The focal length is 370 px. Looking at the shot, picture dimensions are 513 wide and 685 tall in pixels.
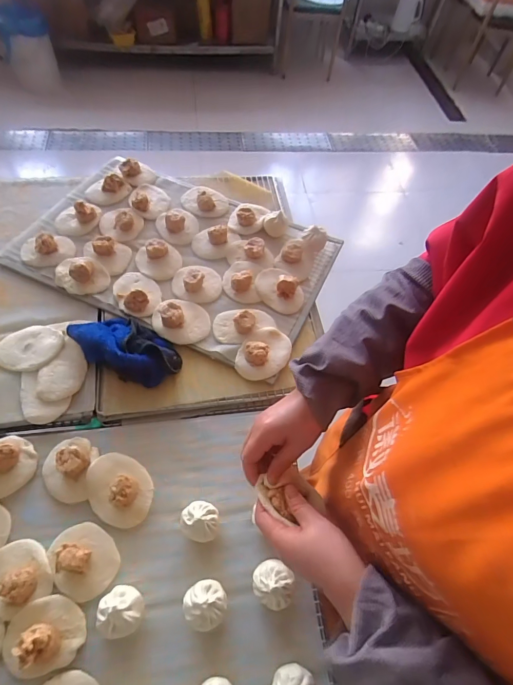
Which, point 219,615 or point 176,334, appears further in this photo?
point 176,334

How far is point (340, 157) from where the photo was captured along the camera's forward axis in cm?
235.7

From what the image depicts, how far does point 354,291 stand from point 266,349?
1790 mm

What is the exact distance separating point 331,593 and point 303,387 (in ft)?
0.636

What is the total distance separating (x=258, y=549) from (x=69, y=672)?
262mm

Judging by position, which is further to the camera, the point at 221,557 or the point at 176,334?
the point at 176,334

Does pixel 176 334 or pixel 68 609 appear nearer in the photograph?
pixel 68 609

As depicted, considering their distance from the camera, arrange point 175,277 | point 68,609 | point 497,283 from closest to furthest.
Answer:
point 497,283
point 68,609
point 175,277

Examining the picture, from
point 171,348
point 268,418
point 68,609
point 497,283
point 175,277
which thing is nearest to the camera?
point 497,283

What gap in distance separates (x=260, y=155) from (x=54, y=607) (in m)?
2.454

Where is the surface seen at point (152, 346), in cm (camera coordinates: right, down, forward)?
(-17.1, 0.6, 61.1)

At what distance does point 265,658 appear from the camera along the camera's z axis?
18.22 inches

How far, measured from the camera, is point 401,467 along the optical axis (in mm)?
290

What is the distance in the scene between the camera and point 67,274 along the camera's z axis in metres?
0.713

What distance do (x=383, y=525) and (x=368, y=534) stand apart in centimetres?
4.4

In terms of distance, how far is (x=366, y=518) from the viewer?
0.337 meters

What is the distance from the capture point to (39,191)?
84.0cm

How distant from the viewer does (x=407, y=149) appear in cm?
239.9

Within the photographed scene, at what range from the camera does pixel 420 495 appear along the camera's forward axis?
0.269 m

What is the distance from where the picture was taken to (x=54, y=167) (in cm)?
218.6

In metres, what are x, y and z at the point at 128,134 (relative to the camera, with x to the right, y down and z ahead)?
(-0.792, -1.284, 2.301)

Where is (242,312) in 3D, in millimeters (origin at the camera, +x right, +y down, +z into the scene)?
(-25, -55, 676)

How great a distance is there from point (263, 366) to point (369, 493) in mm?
347
